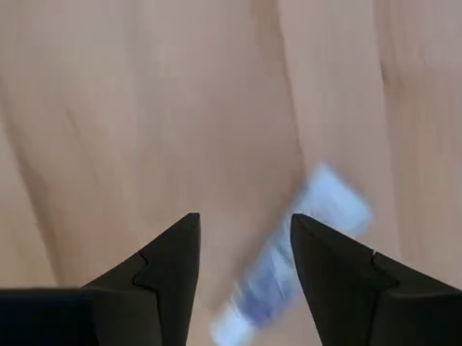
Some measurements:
The remaining forward travel before the fingers are even with the white-and-blue toothpaste tube at x=277, y=269 is 2.7 cm.
To line the gripper up with the white-and-blue toothpaste tube at x=277, y=269, it should move 1.7 cm to the right and 3.6 cm down.
